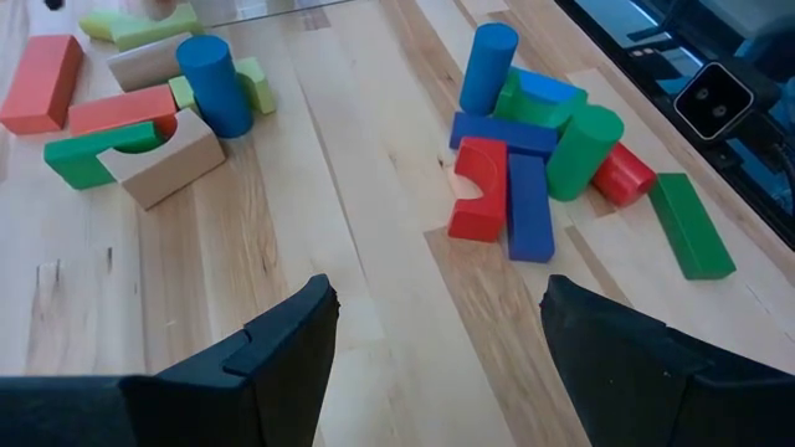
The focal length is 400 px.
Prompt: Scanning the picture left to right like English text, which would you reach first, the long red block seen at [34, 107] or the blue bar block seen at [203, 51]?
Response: The long red block

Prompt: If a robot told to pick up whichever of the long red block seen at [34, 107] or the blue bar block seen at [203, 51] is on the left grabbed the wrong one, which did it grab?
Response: The blue bar block

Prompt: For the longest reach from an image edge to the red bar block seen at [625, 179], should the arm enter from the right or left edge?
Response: Left

